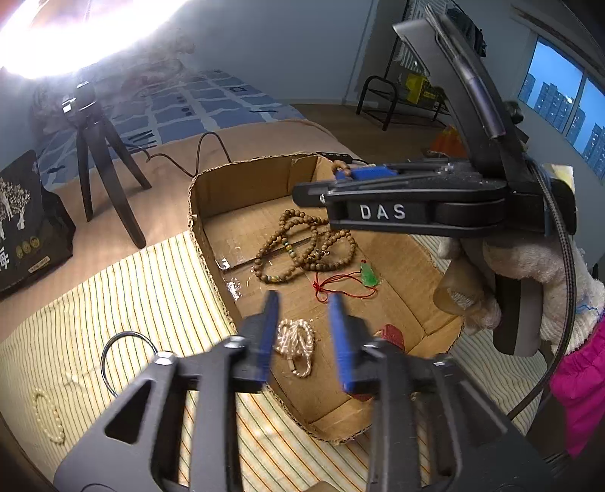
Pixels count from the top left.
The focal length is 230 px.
Query: Report the point-to-point distance between the spot at (422, 179) and the spot at (405, 150). (Unit: cm) Answer in JSON.
Result: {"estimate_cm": 155.7}
Query: How far does the spot at (422, 179) lie from the point of view of this shot in cm? Answer in JSON.
Result: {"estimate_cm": 7.9}
Query: distance from the spot at (336, 79) to the spot at (296, 117) in cm? Answer in JSON.
Result: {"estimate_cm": 146.5}
Query: Camera-to-spot at (405, 150) range in cm? Answer in JSON.
Result: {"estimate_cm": 137.8}
